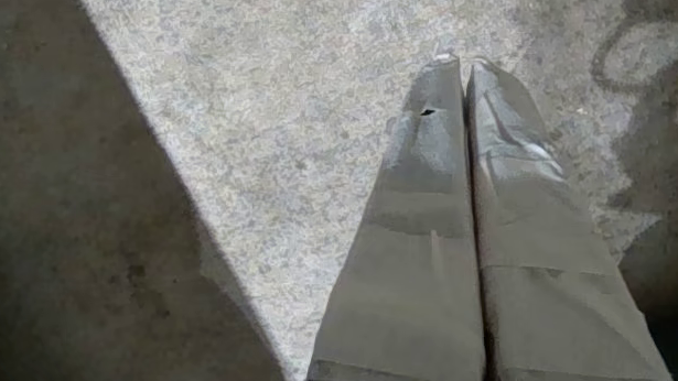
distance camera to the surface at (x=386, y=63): 17.5 in
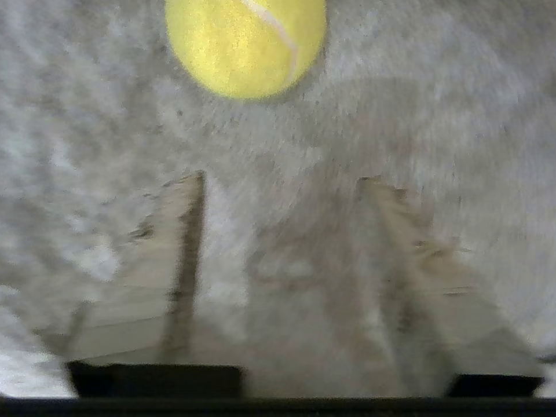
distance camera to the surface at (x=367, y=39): 7.4 in
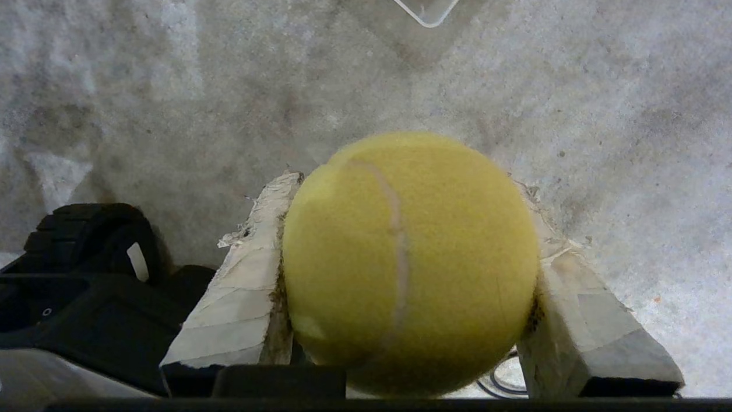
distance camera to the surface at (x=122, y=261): 16.7 in
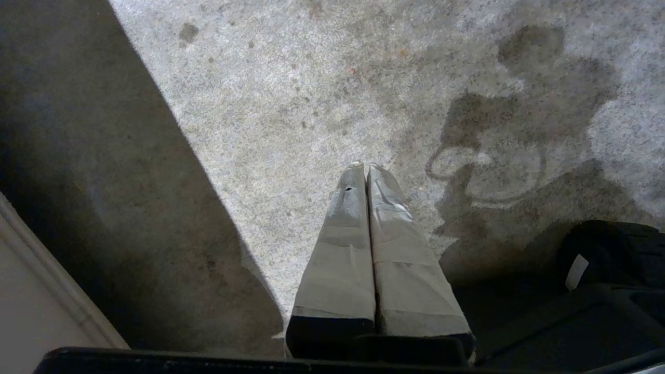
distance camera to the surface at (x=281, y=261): 20.4 in
